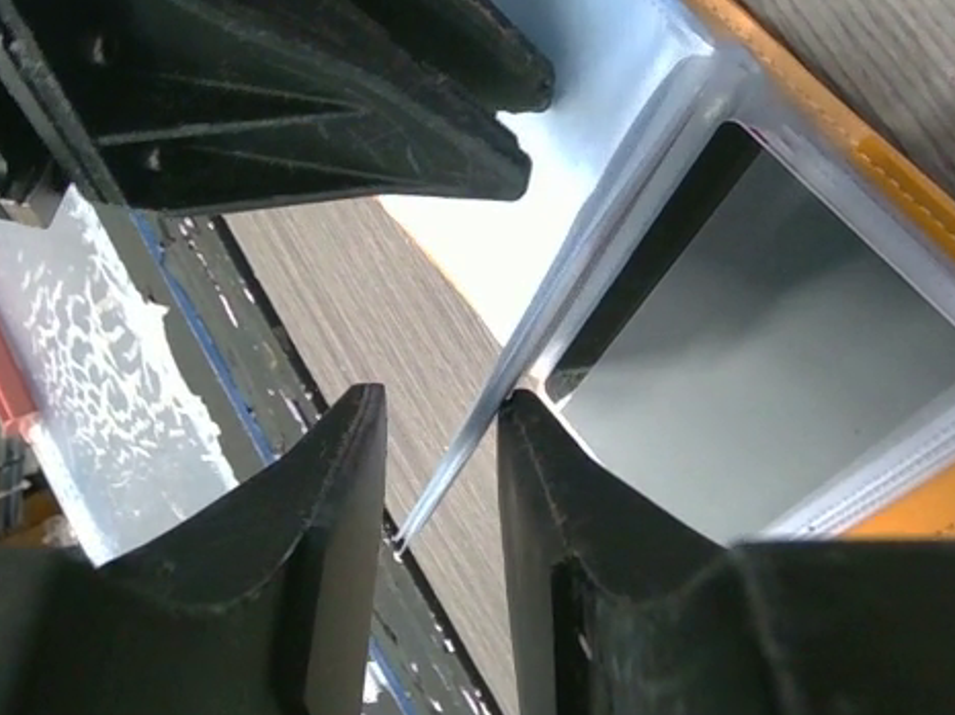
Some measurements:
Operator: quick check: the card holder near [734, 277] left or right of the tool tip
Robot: right
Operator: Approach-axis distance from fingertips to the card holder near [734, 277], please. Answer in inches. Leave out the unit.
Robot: 1.1
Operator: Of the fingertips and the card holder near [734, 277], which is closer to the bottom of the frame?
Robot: the fingertips
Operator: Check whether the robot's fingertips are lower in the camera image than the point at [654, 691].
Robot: no
